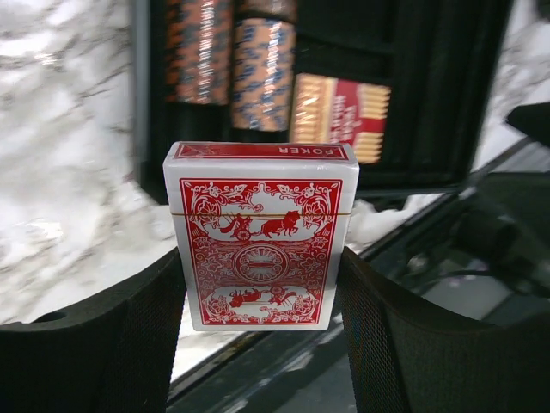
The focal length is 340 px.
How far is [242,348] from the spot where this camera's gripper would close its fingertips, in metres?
0.277

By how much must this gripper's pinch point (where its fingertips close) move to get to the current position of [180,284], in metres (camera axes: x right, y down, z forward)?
(-0.031, 0.009, -0.020)

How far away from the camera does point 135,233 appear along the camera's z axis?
27.3 cm

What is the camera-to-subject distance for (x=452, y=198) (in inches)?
17.85

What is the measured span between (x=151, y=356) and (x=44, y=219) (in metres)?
0.194

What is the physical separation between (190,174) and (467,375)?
0.089 meters

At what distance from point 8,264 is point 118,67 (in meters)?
0.161

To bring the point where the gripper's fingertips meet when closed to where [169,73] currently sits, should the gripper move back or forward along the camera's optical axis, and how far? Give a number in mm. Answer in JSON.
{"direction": "forward", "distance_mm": 50}

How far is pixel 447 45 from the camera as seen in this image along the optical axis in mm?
329

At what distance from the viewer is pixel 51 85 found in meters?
0.213

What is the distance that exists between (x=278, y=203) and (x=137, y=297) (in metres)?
0.052

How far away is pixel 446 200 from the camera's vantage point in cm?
44.9

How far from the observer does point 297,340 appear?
0.417 m

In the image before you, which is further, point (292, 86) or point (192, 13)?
point (292, 86)

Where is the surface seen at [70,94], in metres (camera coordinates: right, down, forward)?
(-0.137, -0.076, 0.219)

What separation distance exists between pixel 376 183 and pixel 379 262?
17.1 cm

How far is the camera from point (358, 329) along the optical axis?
107 millimetres

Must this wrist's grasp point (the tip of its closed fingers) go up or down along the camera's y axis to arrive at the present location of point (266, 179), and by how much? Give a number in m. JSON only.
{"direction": "up", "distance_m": 0.029}

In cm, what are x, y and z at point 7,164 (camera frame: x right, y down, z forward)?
(-17.7, -3.0, 21.8)

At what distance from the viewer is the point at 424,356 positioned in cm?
6.0

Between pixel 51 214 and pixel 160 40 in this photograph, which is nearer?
pixel 160 40

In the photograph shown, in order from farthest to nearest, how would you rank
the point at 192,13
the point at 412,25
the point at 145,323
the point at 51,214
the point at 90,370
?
the point at 412,25 → the point at 51,214 → the point at 192,13 → the point at 145,323 → the point at 90,370

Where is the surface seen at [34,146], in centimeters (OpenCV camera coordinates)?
(-16.1, -4.2, 22.1)

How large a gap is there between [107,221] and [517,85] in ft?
1.642

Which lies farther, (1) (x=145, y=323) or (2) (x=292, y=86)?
(2) (x=292, y=86)

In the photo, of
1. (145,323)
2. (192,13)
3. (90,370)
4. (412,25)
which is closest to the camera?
(90,370)

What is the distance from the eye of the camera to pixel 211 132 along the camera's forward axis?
0.239 meters
